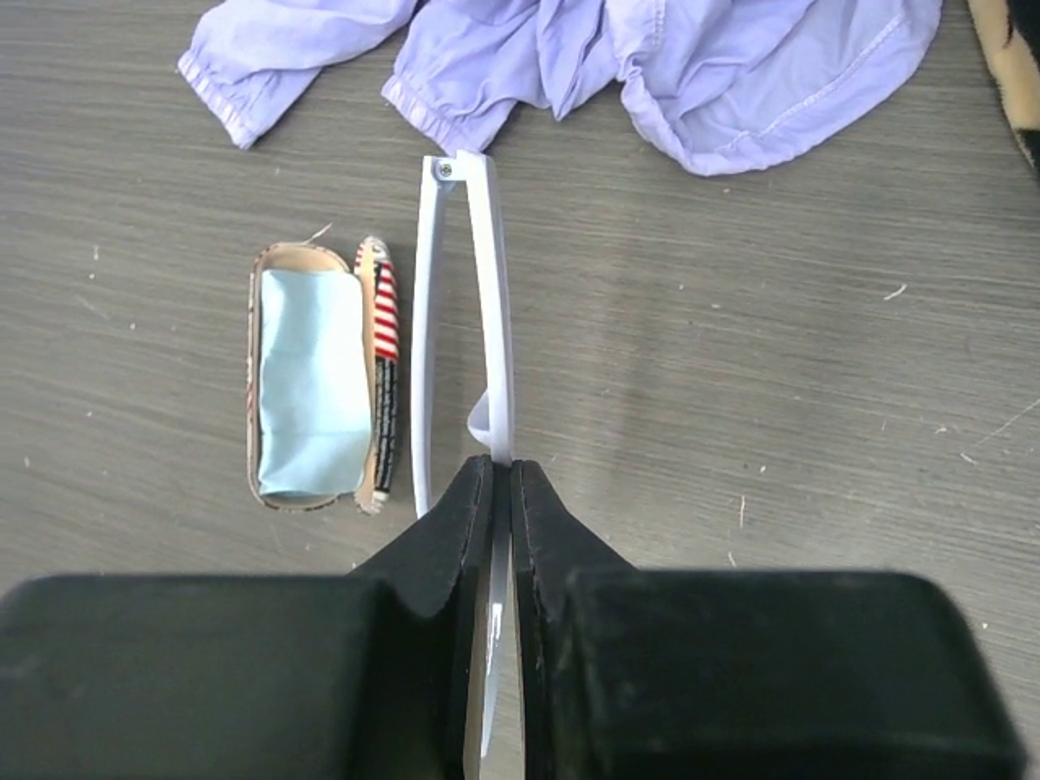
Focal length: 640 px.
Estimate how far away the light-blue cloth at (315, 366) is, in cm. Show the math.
Real size: about 13.6 cm
Endpoints: (315, 273), (315, 496)
Size in pixels = 496 - 273 = 223 px
Depth = focal length * real size / size in pixels = 640 * 13.6 / 223 = 39.0 cm
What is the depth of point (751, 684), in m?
0.03
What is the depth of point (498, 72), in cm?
35.9
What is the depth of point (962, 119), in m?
0.32
